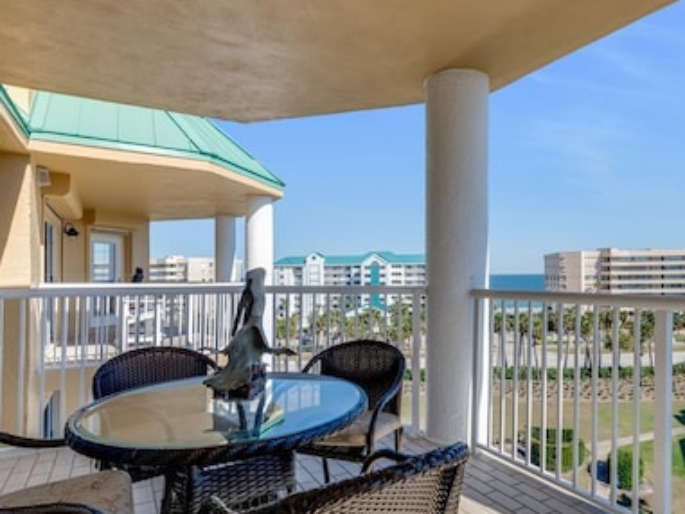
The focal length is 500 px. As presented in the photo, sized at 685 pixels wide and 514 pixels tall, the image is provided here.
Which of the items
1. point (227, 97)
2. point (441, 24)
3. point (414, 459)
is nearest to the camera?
point (414, 459)

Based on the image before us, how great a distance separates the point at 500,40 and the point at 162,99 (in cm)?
274

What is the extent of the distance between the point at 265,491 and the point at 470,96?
2831 millimetres

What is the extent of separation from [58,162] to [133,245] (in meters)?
6.44

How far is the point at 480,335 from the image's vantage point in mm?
3512

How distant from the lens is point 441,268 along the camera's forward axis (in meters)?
3.56

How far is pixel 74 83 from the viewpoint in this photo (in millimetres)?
4009

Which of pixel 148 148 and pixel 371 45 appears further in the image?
pixel 148 148

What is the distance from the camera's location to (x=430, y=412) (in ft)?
11.9

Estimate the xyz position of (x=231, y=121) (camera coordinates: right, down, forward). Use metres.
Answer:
(-1.03, -1.28, 4.94)

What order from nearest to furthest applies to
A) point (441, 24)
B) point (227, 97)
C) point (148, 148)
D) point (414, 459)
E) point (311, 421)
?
point (414, 459)
point (311, 421)
point (441, 24)
point (227, 97)
point (148, 148)

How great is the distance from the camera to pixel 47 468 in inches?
130

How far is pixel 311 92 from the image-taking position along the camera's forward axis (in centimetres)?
409

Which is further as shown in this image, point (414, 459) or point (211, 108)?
point (211, 108)

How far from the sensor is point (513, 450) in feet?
10.5

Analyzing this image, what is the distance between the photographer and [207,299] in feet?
17.1

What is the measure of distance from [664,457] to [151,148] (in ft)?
20.6

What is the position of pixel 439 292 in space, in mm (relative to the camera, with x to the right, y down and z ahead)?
(723, 262, 3564)

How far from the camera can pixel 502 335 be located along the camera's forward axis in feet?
10.9

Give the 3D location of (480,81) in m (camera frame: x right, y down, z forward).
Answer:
(1.00, -1.24, 3.53)

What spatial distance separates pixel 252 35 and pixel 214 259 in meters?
8.21

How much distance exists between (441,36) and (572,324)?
193 cm

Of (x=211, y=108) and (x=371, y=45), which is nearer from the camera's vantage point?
(x=371, y=45)
